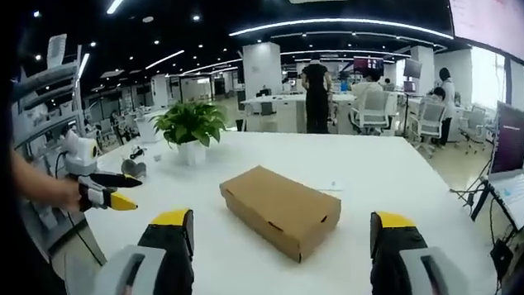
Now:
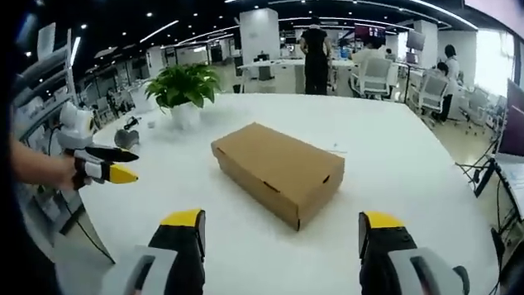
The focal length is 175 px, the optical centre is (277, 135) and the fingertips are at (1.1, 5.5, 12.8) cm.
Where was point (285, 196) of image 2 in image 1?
[288, 234]
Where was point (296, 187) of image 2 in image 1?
[297, 226]
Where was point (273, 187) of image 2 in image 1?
[276, 226]
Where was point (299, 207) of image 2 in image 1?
[300, 243]
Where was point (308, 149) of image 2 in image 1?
[309, 192]
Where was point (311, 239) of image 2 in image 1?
[311, 270]
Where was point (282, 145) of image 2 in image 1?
[285, 189]
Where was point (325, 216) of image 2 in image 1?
[324, 250]
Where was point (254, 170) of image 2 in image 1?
[260, 210]
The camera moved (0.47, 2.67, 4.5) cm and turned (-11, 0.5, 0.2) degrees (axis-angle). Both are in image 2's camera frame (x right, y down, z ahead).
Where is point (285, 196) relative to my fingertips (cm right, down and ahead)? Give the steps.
In image 1: (288, 234)
Lens distortion: too large to triangulate
Estimated depth ≈ 26.2 cm
Right of the camera ≈ 1.3 cm
Down from the camera ≈ 9.5 cm
From the fingertips = (right, down, depth) - fingertips = (1.3, 9.5, 26.2) - (1.1, 5.5, 12.8) = (0.2, 4.0, 13.4) cm
Would closing now pinch that exact spot? no
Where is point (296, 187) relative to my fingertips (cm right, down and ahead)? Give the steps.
In image 1: (297, 226)
Lens distortion: small
With the camera's turn undone = (297, 226) rotated by (11, -0.5, -0.2) degrees = (294, 187)
Shift in x = 294 - 296 = -2 px, too small to triangulate
Estimated depth ≈ 27.7 cm
Right of the camera ≈ 3.1 cm
Down from the camera ≈ 8.6 cm
From the fingertips = (right, down, depth) - fingertips = (3.1, 8.6, 27.7) - (1.1, 5.5, 12.8) = (2.0, 3.1, 14.9) cm
Would closing now pinch that exact spot? no
